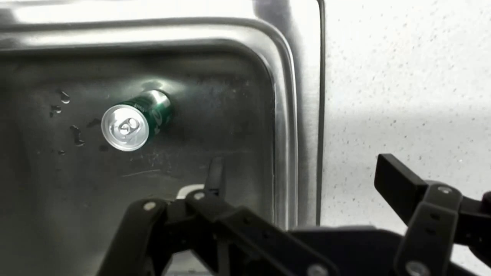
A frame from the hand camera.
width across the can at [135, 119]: 5.1 cm
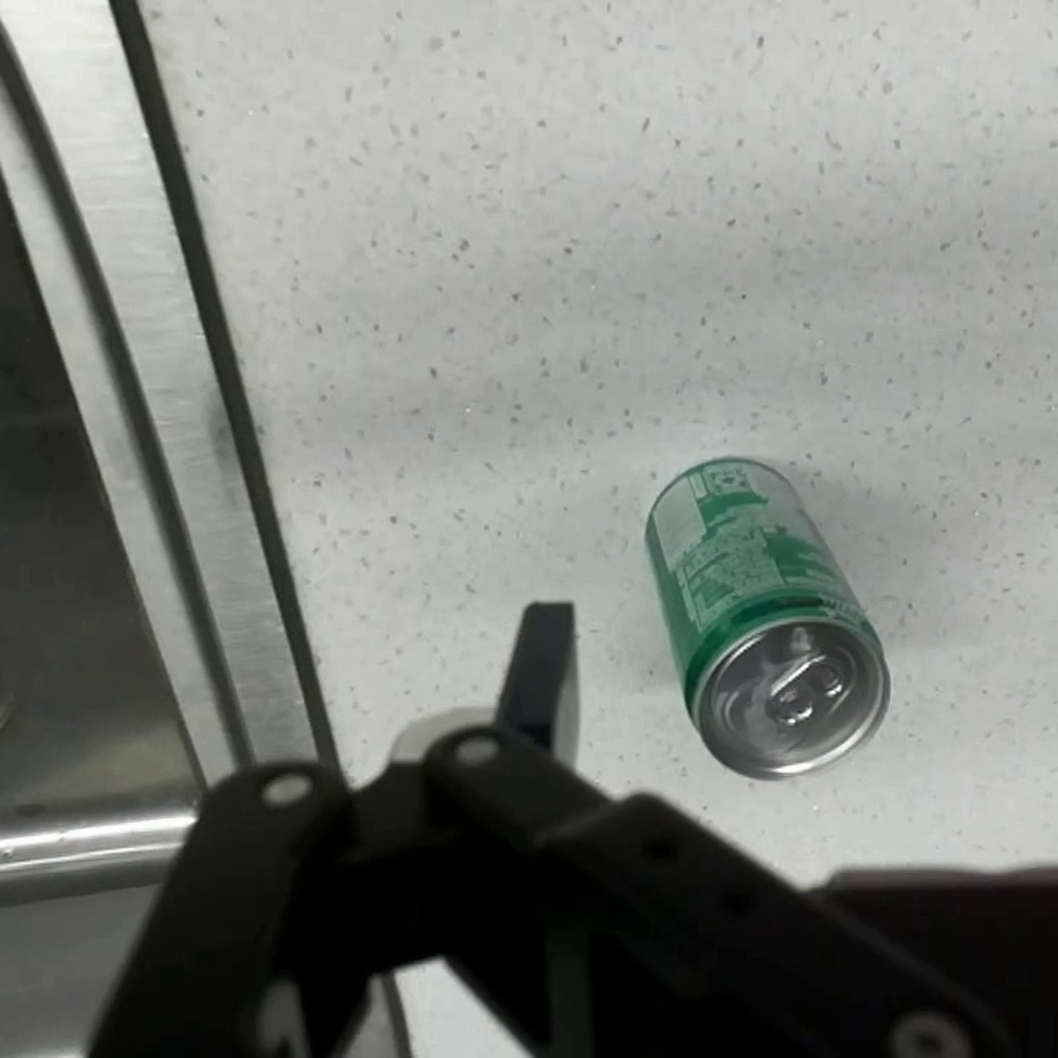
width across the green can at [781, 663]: 5.2 cm
